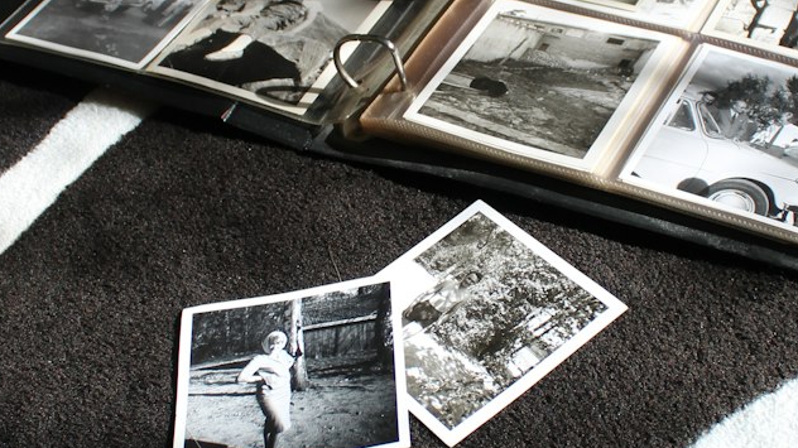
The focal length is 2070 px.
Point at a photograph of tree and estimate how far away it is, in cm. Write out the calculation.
Position in the image: (488, 318)
Edges: (417, 414), (543, 246)
Apparent span = √((543 − 417)² + (414 − 246)²) = 210 px
True span ≈ 8.4 cm
Distance = focal length × true span ÷ apparent span = 2070 × 8.4 ÷ 210 = 82.8 cm
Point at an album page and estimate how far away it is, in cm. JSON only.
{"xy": [717, 17], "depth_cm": 89.3}
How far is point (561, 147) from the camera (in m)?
0.853
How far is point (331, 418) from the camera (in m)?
0.801
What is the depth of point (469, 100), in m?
0.879
